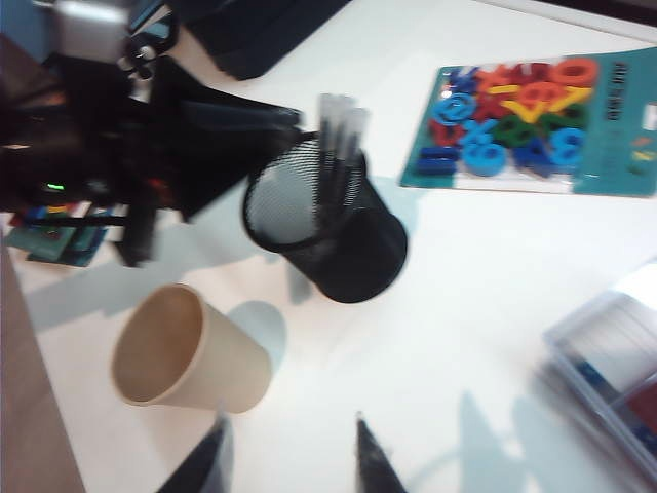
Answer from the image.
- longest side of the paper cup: 0.10 m
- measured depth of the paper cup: 0.34 m
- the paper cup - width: 0.07 m
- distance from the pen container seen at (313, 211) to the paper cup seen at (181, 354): 0.14 m
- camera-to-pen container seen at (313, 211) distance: 0.36 m
